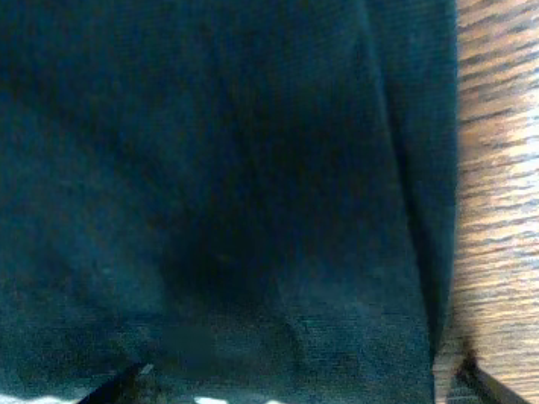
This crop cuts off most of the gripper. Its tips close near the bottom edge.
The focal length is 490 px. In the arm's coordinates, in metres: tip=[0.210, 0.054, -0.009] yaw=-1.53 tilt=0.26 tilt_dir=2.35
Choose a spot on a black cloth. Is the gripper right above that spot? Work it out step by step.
Black cloth: pixel (141, 119)
Going straight down, the gripper lands at: (302, 390)
Error right in the picture ≈ -0.025 m
Error up in the picture ≈ 0.053 m
Picture right, in the arm's axes = (cos(yaw), sin(yaw)) = (cos(-1.53), sin(-1.53)) = (0.041, -0.999)
Picture up, in the arm's axes = (-sin(yaw), cos(yaw)) = (0.999, 0.041)
Move = error right * picture right + error up * picture up = -0.025 * (0.041, -0.999) + 0.053 * (0.999, 0.041) = (0.052, 0.027) m
Goal = tip + move = (0.210, 0.054) + (0.052, 0.027) = (0.262, 0.081) m
Length of the move = sqrt(0.052^2 + 0.027^2) = 0.059 m
Lined up (within 0.02 m)? 0.059 >= 0.02, so no
